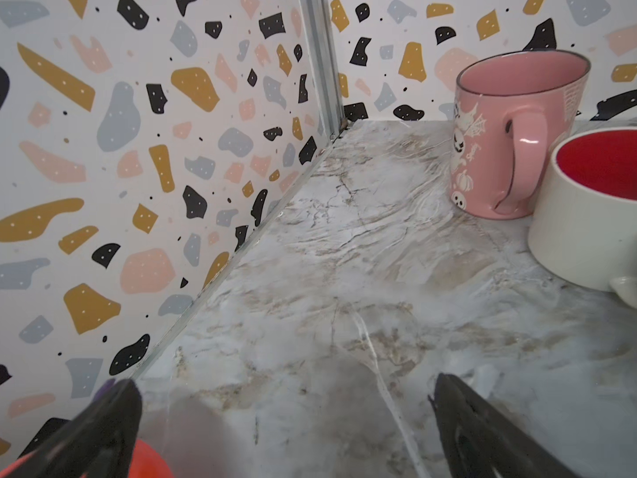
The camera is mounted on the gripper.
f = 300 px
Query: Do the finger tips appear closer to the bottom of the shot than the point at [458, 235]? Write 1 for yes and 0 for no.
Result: 1.
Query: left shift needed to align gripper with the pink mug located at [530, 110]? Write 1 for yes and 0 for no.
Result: 0
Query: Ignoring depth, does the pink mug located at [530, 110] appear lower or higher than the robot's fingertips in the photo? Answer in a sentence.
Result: The pink mug located at [530, 110] is higher in the photo.
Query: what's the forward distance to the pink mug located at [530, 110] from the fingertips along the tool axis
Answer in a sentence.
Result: Depth-wise, along the approach, the pink mug located at [530, 110] lies in front of the fingers by 0.159 m.
